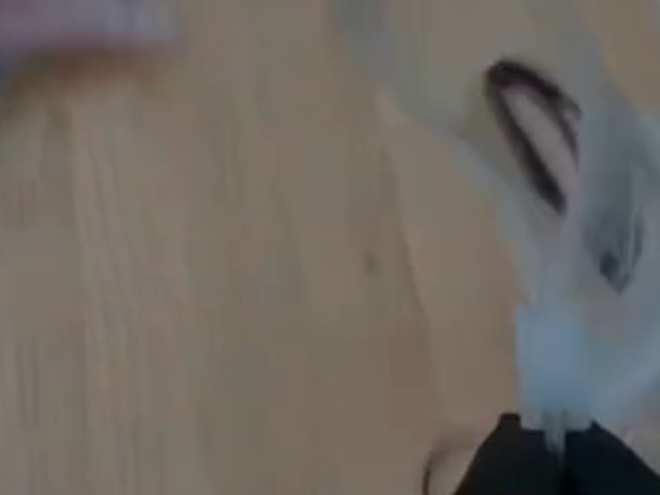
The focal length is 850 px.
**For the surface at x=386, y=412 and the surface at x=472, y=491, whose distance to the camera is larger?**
The surface at x=386, y=412

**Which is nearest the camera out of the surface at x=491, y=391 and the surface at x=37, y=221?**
The surface at x=491, y=391

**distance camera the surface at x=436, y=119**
Roughly 35.6 centimeters

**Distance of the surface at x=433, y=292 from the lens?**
Roughly 32.5 centimeters

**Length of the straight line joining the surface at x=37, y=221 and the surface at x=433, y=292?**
Roughly 16.2 centimeters

